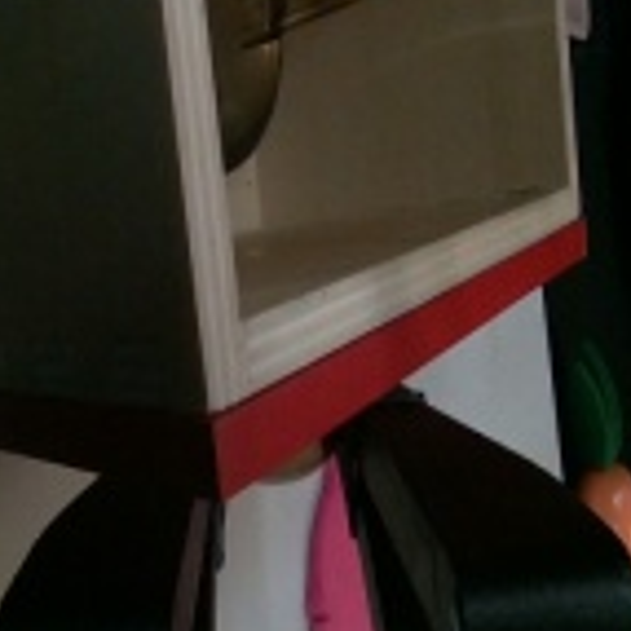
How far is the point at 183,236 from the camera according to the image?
0.222 ft

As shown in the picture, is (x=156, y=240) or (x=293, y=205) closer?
(x=156, y=240)

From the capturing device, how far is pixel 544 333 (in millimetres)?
405

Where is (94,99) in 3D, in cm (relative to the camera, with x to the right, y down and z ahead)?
(-2.4, -1.7, 7.2)

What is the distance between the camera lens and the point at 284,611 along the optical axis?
221mm

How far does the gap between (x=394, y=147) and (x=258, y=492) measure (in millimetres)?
92

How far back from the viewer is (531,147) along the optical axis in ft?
0.492

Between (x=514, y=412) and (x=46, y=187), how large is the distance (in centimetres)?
32.1

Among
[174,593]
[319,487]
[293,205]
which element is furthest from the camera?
[319,487]

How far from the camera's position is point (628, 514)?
428 mm

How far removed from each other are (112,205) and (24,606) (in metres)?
0.034

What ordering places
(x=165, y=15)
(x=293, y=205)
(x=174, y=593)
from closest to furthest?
1. (x=165, y=15)
2. (x=174, y=593)
3. (x=293, y=205)

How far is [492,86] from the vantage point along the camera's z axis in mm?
152

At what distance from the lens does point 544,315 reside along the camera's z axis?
0.409 m

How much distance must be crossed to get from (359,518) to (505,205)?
54 mm

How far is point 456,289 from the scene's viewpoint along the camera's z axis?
114 millimetres

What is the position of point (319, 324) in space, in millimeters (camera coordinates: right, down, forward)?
(0, 1, 86)

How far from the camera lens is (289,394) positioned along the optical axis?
0.264 ft

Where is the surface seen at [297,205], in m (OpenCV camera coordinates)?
(-0.005, -0.022, 0.186)

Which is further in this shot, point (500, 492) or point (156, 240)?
point (500, 492)

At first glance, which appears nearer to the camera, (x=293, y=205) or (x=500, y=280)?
(x=500, y=280)

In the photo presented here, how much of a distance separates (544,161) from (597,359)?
1.047 ft

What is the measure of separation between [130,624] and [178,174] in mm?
36
